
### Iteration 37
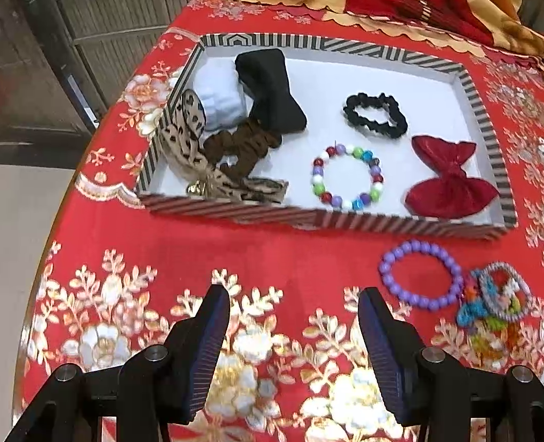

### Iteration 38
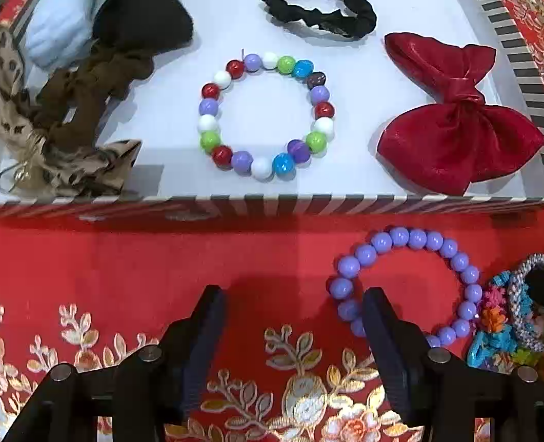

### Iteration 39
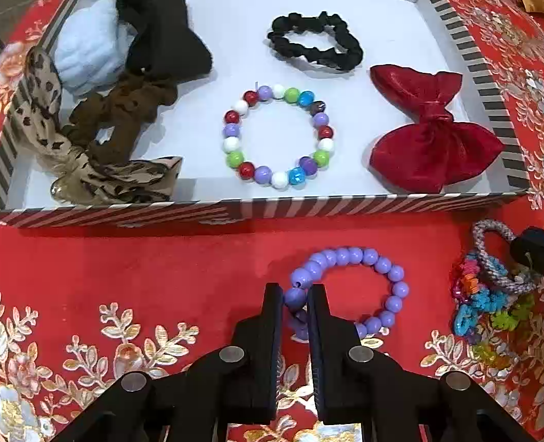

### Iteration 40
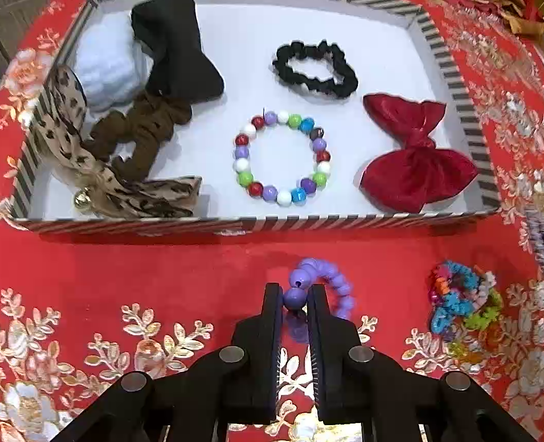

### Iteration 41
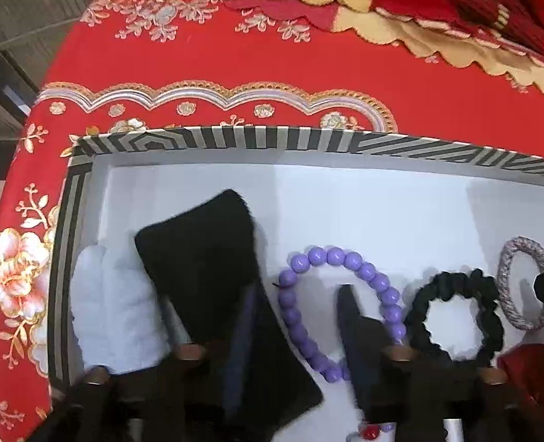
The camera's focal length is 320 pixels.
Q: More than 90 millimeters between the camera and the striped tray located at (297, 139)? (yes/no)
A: yes
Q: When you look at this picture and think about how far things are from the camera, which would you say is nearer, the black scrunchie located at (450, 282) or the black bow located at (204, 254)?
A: the black bow
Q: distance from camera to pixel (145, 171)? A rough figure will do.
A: 173 millimeters
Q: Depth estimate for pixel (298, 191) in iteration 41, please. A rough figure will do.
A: 170 millimeters
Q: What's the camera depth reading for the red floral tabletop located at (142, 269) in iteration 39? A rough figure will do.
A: 160 millimeters
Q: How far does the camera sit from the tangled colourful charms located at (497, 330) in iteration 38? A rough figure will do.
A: 113 millimeters
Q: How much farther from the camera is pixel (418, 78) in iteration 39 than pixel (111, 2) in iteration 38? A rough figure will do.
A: 69 millimeters
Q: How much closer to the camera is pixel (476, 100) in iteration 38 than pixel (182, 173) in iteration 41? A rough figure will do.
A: 45 millimeters
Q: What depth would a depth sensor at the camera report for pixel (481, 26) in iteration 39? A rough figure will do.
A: 255 millimeters
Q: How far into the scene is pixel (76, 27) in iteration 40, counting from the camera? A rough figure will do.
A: 191 millimeters
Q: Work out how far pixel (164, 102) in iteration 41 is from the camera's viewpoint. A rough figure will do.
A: 192 millimeters
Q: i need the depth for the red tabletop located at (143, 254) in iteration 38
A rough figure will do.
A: 135 millimeters
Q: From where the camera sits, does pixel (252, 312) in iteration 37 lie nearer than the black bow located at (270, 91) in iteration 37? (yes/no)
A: yes
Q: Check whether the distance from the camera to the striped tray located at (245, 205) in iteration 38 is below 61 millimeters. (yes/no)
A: no
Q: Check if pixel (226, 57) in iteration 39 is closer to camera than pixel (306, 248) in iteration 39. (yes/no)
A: no
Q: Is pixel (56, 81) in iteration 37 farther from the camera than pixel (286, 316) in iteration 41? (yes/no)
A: yes
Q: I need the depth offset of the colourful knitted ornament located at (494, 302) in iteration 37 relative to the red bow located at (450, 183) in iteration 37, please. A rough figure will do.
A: -41 millimeters
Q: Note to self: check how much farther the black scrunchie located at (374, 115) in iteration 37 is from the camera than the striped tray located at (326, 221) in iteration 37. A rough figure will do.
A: 69 millimeters
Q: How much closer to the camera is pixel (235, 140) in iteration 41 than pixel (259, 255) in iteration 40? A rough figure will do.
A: 43 millimeters
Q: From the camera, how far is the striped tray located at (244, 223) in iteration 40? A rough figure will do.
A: 171 millimeters
